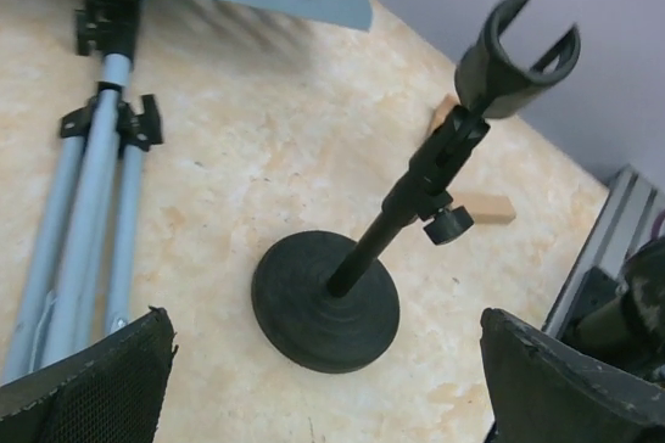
The lateral shift required before the jaws line up with the black hub seen at column 331, row 332 is 3 mm to the right.
Ignoring sideways offset, the black hub seen at column 331, row 332 is ahead of the fingertips along the tool axis by 112 mm.
